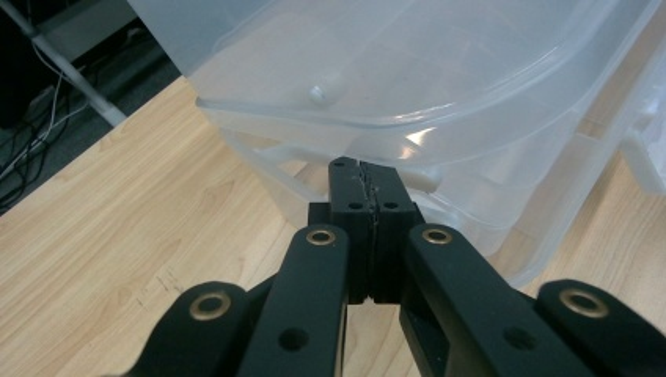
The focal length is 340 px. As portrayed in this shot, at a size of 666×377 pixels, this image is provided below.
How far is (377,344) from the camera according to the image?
0.214 metres

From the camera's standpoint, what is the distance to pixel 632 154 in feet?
0.570

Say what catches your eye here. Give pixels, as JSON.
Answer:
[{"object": "box", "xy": [393, 71]}]

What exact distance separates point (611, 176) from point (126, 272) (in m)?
0.382

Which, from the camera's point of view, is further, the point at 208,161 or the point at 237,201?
the point at 208,161

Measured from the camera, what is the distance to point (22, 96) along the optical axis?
153.8 cm

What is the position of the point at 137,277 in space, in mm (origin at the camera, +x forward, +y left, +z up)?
(271, 156, -71)

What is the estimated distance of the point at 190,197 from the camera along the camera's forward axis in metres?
0.306

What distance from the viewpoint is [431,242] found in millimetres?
75

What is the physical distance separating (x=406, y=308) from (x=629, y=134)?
162 millimetres

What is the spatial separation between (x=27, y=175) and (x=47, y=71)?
0.498 metres

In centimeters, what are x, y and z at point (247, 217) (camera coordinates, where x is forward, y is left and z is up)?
(28.3, 7.1, -2.4)

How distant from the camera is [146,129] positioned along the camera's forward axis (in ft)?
1.211

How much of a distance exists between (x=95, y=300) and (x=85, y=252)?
0.168 ft

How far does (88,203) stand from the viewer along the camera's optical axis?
324 mm

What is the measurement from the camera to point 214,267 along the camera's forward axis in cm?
26.3

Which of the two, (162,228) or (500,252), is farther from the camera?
(162,228)

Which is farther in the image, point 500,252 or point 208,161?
point 208,161
